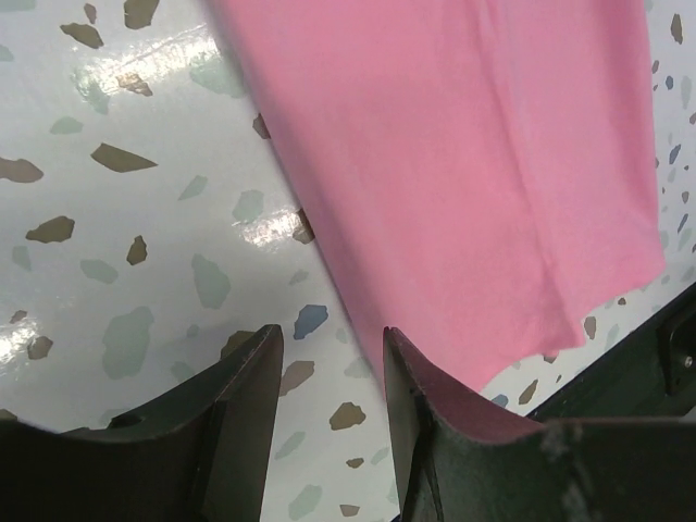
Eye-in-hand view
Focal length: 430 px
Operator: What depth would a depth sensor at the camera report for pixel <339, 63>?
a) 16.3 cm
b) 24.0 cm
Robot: a
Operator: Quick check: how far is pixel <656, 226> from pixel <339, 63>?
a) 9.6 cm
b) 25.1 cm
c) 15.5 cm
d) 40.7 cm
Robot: b
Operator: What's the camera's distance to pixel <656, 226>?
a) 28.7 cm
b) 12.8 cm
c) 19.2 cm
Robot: a
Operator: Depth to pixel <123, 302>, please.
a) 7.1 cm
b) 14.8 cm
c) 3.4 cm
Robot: b
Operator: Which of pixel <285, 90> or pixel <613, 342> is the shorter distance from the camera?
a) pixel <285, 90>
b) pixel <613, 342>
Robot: a
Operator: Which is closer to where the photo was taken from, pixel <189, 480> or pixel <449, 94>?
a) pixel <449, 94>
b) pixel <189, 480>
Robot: b
